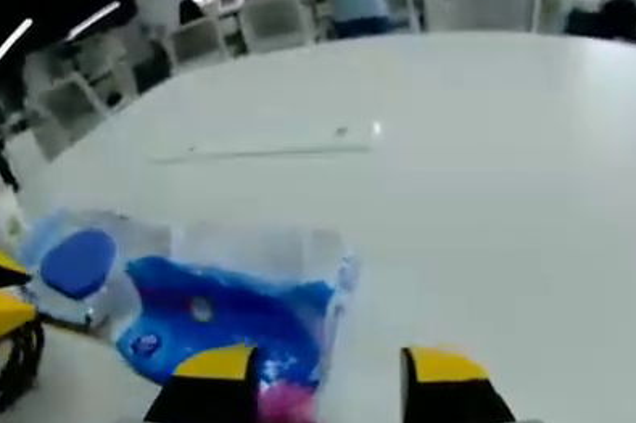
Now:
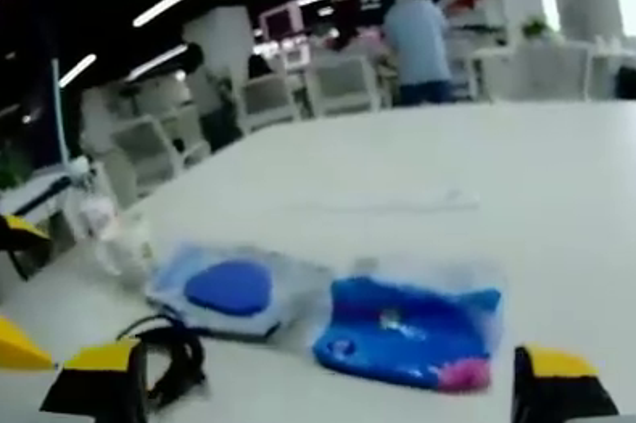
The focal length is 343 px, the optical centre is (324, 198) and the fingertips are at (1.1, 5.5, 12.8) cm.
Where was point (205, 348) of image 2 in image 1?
[45, 339]
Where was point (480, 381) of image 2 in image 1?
[306, 412]
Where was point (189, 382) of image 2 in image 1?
[29, 379]
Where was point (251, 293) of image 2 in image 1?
[89, 271]
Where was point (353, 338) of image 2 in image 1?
[161, 333]
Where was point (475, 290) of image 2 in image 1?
[298, 281]
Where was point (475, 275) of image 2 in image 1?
[305, 256]
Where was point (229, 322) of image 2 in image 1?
[65, 307]
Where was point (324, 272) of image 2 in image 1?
[161, 241]
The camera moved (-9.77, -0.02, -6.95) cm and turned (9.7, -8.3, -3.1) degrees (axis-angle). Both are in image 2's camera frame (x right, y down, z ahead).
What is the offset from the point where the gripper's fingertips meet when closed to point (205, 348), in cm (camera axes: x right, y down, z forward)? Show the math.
Match in image 1: (45, 339)
Lens distortion: too large to triangulate
Depth by eye ≈ 27.5 cm
Right of the camera ≈ -10.7 cm
Down from the camera ≈ 13.5 cm
From the fingertips = (right, down, depth) - fingertips = (-10.7, 13.5, 27.5) - (1.1, 5.5, 12.8) = (-11.8, 8.0, 14.7) cm
Between the fingers? no
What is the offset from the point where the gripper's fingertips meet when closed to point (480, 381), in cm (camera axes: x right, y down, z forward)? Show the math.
Match in image 1: (306, 412)
Lens distortion: too large to triangulate
Depth by eye ≈ 17.9 cm
Right of the camera ≈ 10.0 cm
Down from the camera ≈ 11.7 cm
From the fingertips = (right, down, depth) - fingertips = (10.0, 11.7, 17.9) - (1.1, 5.5, 12.8) = (8.9, 6.2, 5.1) cm
Between the fingers? no
